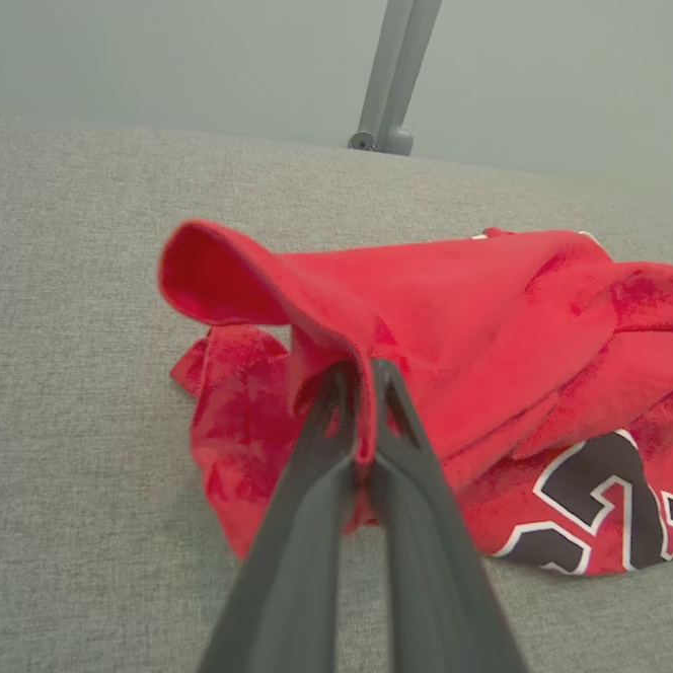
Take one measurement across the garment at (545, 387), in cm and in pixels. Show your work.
Real span ≈ 13.2 cm
Endpoints: (542, 566), (549, 232)
Span in pixels = √((549 − 542)² + (566 − 232)²) = 334 px
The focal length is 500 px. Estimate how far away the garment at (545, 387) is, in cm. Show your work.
Distance from the camera = focal length × real span ÷ span in pixels = 500 × 13.2 ÷ 334 = 19.8 cm
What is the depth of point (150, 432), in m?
0.187
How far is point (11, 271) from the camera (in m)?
0.222
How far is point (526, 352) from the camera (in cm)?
17.9
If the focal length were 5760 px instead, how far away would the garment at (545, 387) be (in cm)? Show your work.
Distance from the camera = focal length × real span ÷ span in pixels = 5760 × 13.2 ÷ 334 = 227.6 cm
